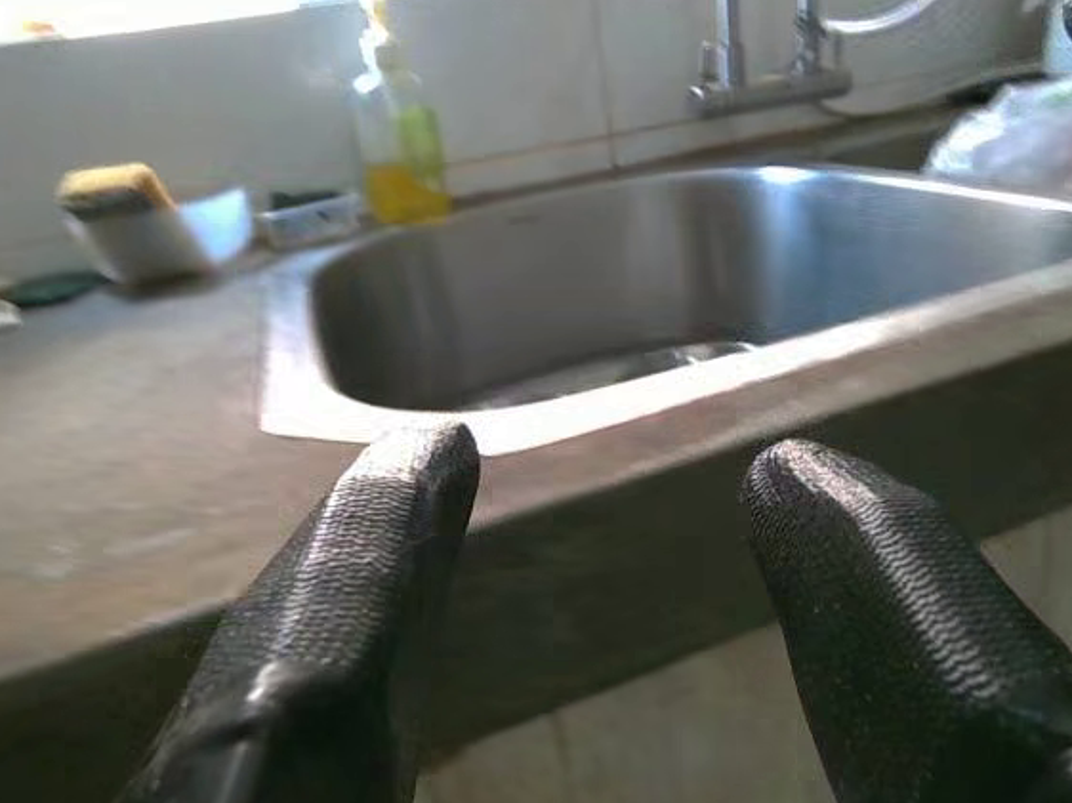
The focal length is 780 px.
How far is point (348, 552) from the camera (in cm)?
6.7
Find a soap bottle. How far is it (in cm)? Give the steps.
Location: (393, 117)
Edge pixels: (352, 111), (426, 101)
Size in pixels = sqrt((426 - 352)^2 + (111 - 101)^2) = 75 px
True size: about 6.3 cm
Distance from the camera = focal length * true size / size in pixels = 780 * 6.3 / 75 = 65.5 cm
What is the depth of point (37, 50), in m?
0.615
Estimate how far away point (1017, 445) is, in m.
0.275
